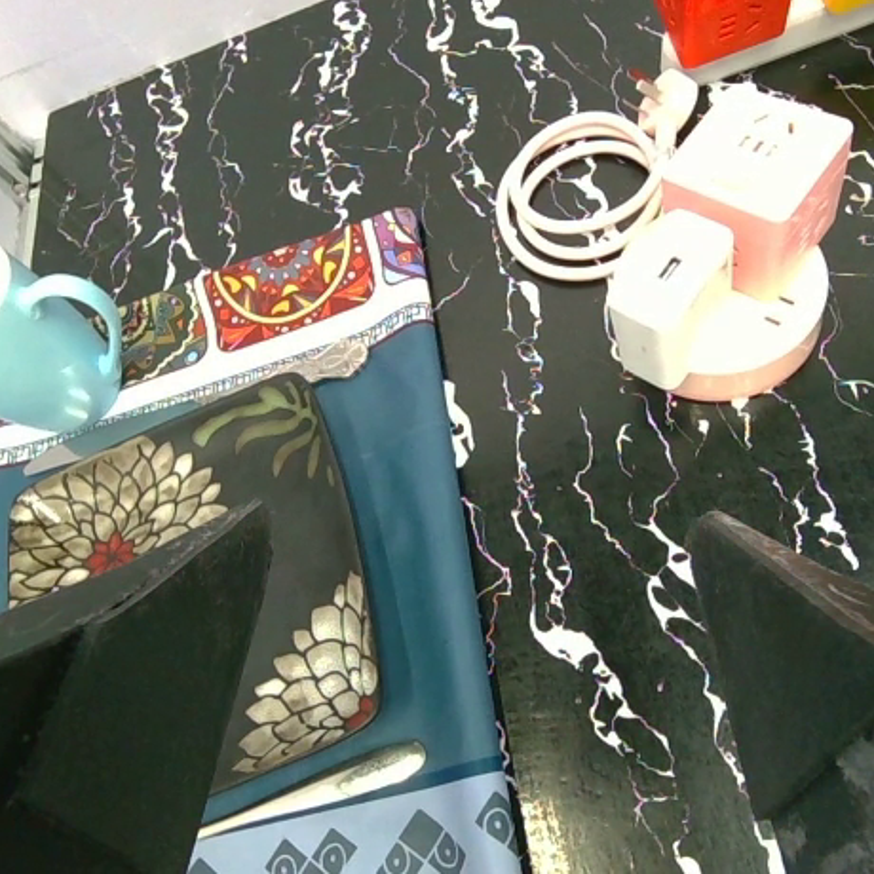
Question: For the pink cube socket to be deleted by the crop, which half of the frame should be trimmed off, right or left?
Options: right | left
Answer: right

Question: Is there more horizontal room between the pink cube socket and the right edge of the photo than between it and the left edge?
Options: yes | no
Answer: no

